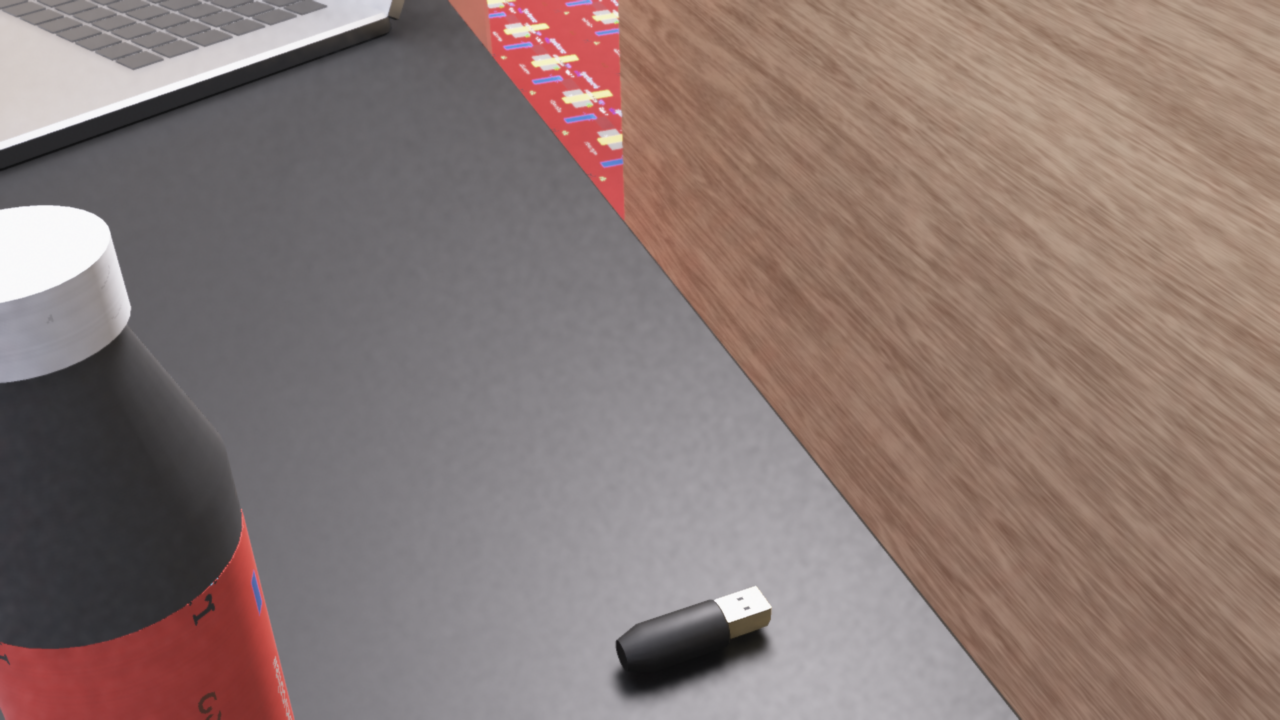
the spot at x=1227, y=131 compared to the plug at x=691, y=631, nearer: plug at x=691, y=631
far object the spot at x=256, y=711 vs the spot at x=74, y=31: spot at x=74, y=31
lens-to-spot at x=129, y=395 distance (cm): 20.2
lens-to-spot at x=20, y=608 distance (cm): 20.2
farther one between the spot at x=380, y=366 and the spot at x=1015, y=537: spot at x=1015, y=537
distance from the spot at x=380, y=366 to the plug at x=691, y=631 (cm): 16.1
